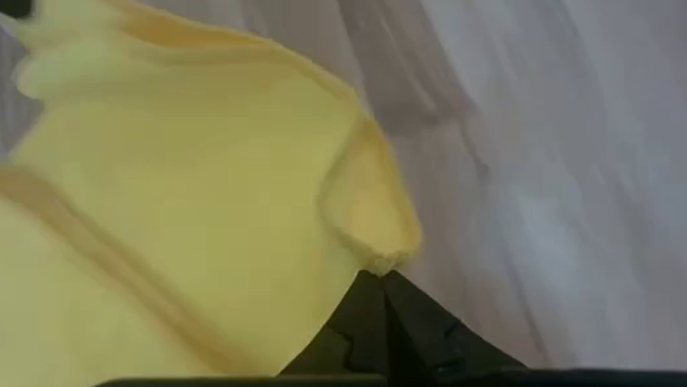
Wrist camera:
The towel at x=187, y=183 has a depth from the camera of 18.5 cm.
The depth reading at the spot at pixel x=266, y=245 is 17.4 cm.
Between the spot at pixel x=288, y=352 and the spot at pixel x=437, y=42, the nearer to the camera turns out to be the spot at pixel x=288, y=352.
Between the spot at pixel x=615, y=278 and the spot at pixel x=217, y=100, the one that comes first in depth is the spot at pixel x=615, y=278.
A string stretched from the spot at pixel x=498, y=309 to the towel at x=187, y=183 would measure 13.8 cm.
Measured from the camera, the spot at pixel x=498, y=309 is 16.2 cm away.
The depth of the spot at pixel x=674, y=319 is 15.2 cm.
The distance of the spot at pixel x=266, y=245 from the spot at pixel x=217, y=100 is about 6.6 cm.
